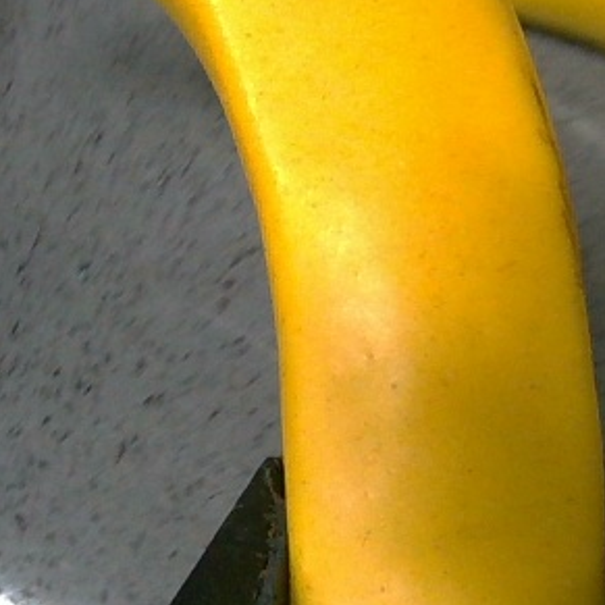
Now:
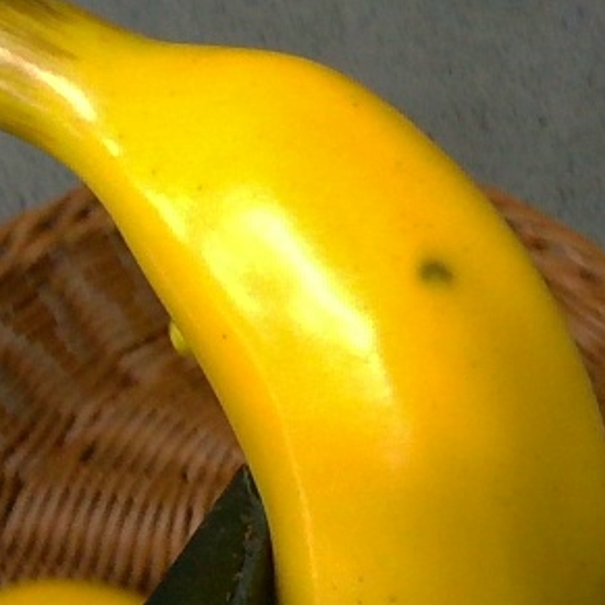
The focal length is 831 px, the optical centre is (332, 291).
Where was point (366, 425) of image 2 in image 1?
moved
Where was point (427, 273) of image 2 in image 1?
moved
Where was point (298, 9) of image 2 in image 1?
out of view
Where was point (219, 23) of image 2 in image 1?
out of view
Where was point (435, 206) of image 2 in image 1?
moved
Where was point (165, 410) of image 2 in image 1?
out of view
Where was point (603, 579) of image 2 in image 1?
on the gripper
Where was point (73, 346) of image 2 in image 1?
out of view
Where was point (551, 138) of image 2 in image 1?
out of view
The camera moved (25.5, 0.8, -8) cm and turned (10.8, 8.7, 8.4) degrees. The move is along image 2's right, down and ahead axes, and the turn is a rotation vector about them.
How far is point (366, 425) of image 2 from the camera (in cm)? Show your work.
Same point in image 1: it moved, so can't triangulate
Estimated depth ≈ 7.3 cm
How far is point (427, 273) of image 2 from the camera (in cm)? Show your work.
Same point in image 1: it moved, so can't triangulate
Estimated depth ≈ 7.7 cm
